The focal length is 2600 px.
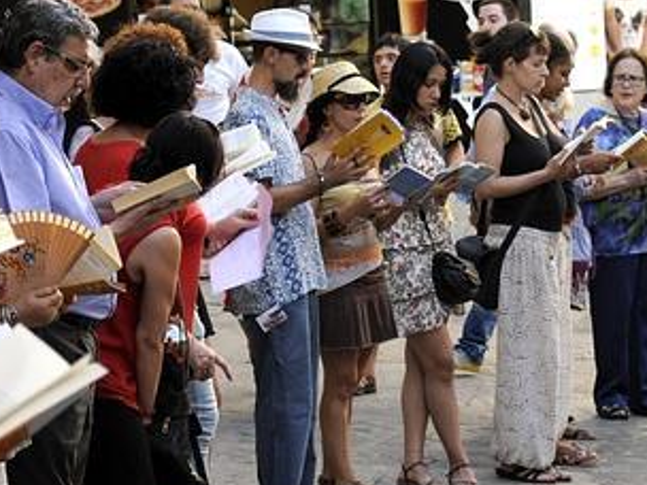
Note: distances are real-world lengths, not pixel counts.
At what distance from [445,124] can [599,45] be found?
6.59m

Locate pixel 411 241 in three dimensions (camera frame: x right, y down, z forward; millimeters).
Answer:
(345, -4, 10138)

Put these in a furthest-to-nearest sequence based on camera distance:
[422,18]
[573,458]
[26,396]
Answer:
[422,18] → [573,458] → [26,396]

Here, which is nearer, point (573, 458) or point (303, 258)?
point (303, 258)

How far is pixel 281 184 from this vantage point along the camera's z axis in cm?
905

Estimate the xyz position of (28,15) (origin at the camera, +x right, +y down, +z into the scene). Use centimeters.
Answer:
(-81, -62, 713)

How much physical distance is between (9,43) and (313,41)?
2417mm

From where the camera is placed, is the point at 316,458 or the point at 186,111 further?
the point at 316,458

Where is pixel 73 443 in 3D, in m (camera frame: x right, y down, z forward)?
(-0.65, 0.52, 6.71)

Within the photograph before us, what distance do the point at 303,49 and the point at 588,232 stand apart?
2902mm

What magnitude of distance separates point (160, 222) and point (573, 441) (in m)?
4.40

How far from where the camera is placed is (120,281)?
23.7 feet

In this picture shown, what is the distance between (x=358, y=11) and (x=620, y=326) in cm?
693

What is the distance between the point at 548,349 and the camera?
34.7 feet

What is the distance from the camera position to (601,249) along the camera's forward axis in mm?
11935

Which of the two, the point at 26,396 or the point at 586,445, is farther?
the point at 586,445

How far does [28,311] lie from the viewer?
245 inches

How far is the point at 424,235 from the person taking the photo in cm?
1018

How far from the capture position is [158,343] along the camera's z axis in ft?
23.7

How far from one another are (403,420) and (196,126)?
3.34m

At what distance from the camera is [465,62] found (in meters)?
17.5

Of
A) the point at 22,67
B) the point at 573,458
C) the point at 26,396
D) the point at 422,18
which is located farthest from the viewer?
the point at 422,18

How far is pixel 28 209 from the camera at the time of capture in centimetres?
688
